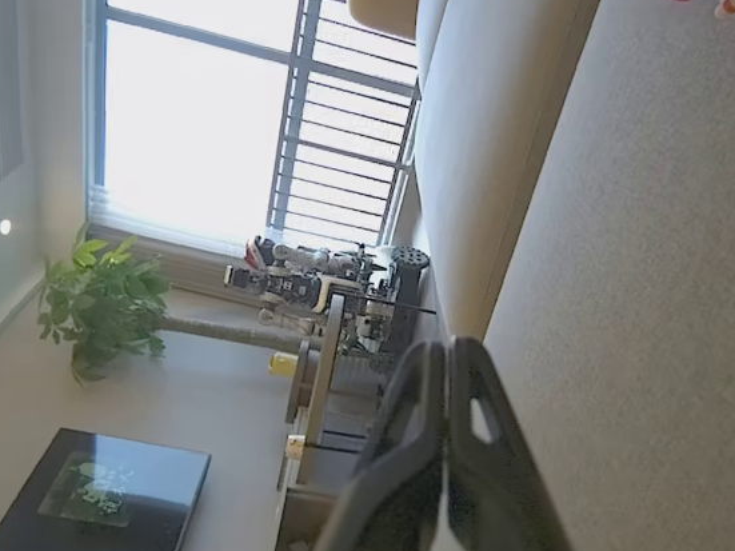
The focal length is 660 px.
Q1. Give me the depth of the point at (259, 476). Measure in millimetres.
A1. 3394

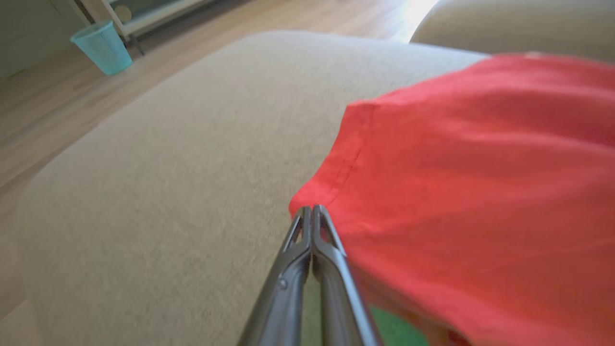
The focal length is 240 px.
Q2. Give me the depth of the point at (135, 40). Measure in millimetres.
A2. 1537

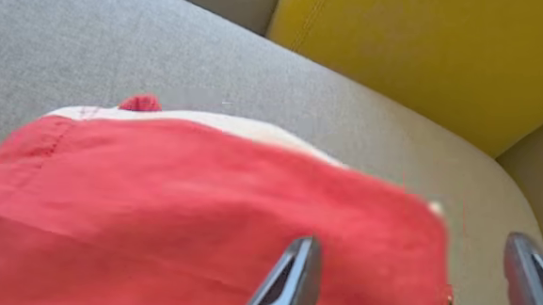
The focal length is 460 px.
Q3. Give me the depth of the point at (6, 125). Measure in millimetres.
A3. 258

